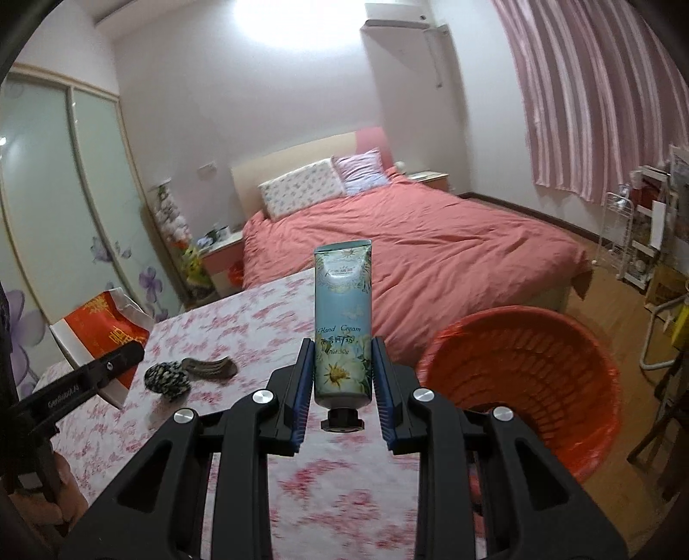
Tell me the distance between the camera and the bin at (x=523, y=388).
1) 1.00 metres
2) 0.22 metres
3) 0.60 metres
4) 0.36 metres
4) 0.36 metres
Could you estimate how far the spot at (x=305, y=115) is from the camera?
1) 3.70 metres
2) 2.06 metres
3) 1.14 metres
2) 2.06 metres
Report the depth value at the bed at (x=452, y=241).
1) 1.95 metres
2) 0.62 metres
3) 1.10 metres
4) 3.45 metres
3) 1.10 metres
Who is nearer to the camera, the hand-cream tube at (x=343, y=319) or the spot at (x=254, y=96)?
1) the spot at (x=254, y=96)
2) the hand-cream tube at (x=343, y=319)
2) the hand-cream tube at (x=343, y=319)
